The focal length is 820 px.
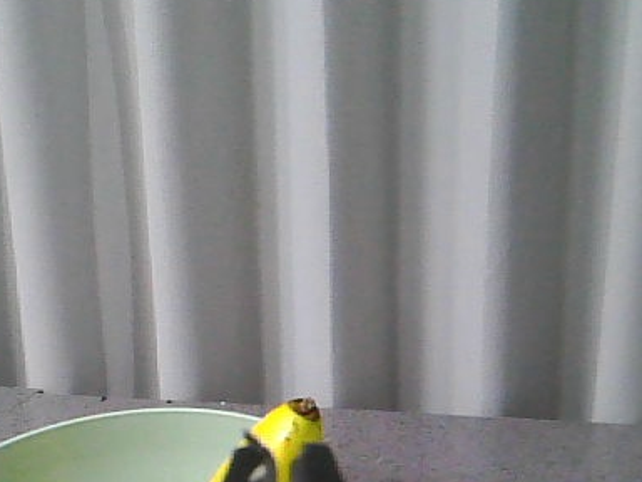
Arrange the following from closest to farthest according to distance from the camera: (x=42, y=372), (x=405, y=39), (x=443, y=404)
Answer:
(x=405, y=39) < (x=443, y=404) < (x=42, y=372)

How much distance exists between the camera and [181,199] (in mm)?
704

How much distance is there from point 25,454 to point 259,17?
394 millimetres

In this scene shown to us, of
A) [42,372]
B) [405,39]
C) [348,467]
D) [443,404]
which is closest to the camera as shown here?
[348,467]

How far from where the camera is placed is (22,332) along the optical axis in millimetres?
776

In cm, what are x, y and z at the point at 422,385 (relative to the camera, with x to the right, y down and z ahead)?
(9.0, 12.8, 72.6)

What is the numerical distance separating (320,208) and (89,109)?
0.740 ft

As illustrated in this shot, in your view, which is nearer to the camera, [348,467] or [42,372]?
[348,467]

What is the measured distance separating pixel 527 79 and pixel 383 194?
0.143 meters

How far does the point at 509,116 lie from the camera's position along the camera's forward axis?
647 millimetres

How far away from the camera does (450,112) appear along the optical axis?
0.662 m

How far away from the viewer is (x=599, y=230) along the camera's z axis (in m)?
0.660

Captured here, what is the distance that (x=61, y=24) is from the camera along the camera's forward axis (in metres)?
0.701

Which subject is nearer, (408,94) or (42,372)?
(408,94)

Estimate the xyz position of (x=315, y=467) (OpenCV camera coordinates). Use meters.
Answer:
(-0.001, 0.030, 0.108)

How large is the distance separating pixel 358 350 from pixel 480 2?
0.300 metres

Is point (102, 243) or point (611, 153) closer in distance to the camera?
point (611, 153)

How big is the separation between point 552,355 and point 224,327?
0.938ft

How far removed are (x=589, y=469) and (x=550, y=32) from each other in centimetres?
32.5

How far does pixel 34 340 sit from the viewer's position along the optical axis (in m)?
0.768

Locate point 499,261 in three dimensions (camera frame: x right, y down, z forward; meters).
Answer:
(0.144, 0.017, 0.673)

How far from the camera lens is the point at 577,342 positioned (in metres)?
0.689

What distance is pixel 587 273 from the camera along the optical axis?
0.673m
